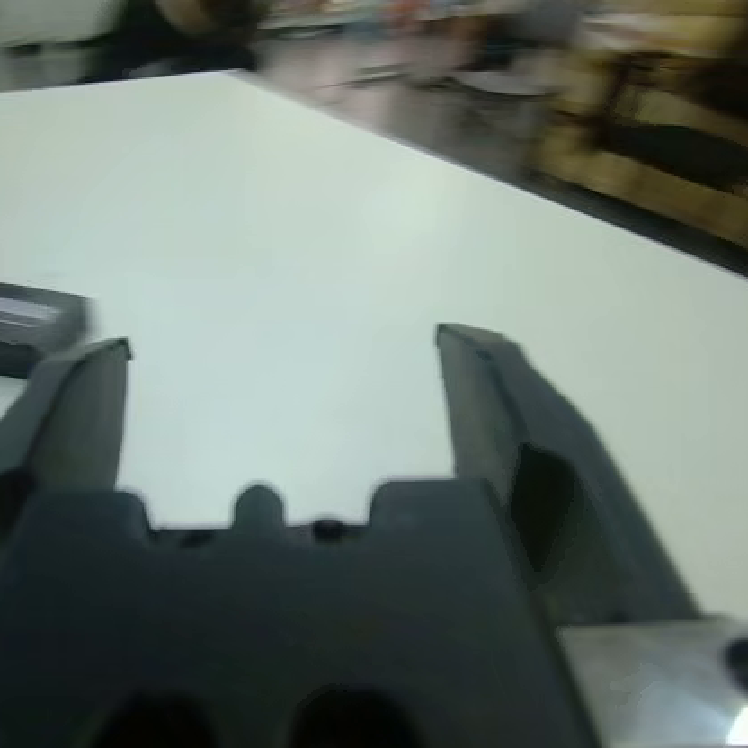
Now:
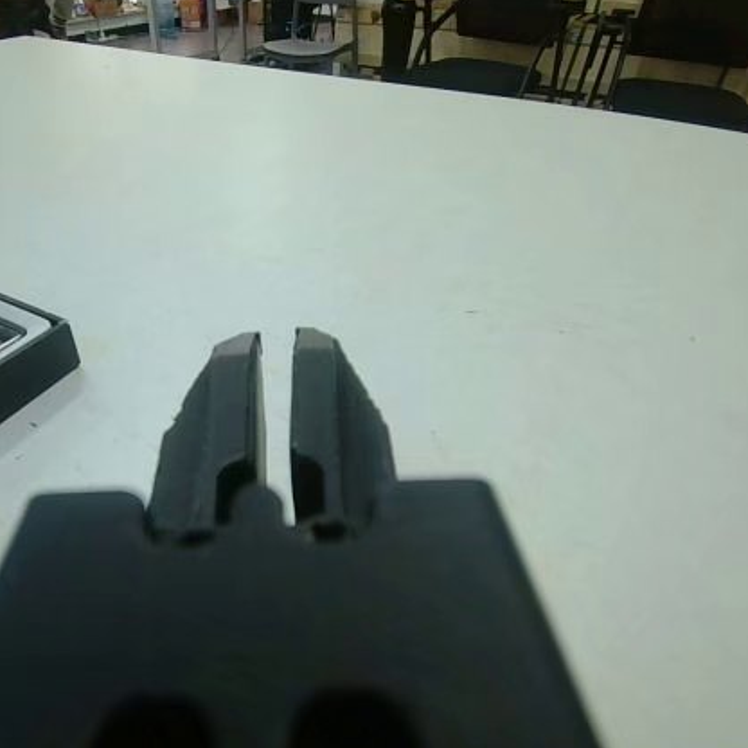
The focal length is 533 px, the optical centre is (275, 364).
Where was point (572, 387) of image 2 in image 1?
out of view
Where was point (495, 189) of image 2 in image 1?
[678, 429]
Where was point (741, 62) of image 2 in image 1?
out of view
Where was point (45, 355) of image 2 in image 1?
hidden
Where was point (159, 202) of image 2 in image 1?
[290, 362]
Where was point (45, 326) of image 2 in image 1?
hidden
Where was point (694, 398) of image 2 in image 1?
out of view
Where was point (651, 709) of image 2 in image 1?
out of view
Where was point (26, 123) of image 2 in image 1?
[192, 202]
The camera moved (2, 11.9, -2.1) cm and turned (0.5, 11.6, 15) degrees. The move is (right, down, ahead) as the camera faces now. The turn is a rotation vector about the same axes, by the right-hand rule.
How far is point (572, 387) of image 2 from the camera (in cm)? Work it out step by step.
In image 1: out of view, so can't triangulate
Depth by eye ≈ 21.7 cm
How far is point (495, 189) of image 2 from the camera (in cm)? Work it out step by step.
In image 1: (678, 429)
Lens distortion: small
Without the rotation = (678, 429) rotated by (-0.5, -11.6, -15) degrees = (533, 345)
Parallax in y = 345 − 189 = 156 px
Pixels from centre = 345 − 364 = -19 px
Depth = (focal length × move down − pixels from centre × move ahead) ÷ parallax = (533 × 11.9 − (-19) × (-2.1)) ÷ 156 = (6342.7 − 39.9) ÷ 156 = 6302.8 ÷ 156 = 40.4 cm
